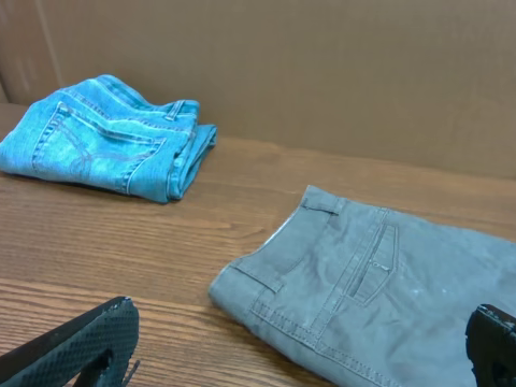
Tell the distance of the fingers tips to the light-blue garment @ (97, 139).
448mm

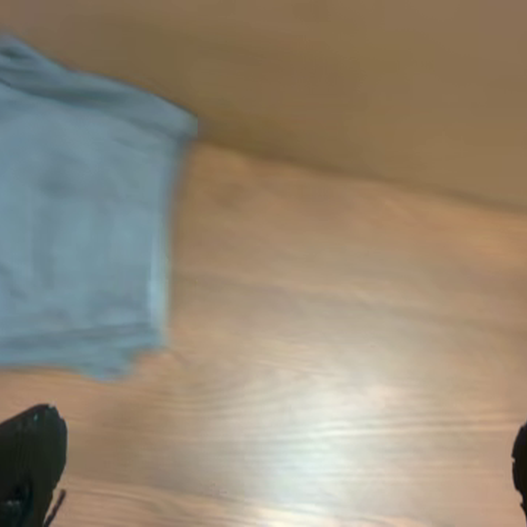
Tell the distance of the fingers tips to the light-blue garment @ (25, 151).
444mm

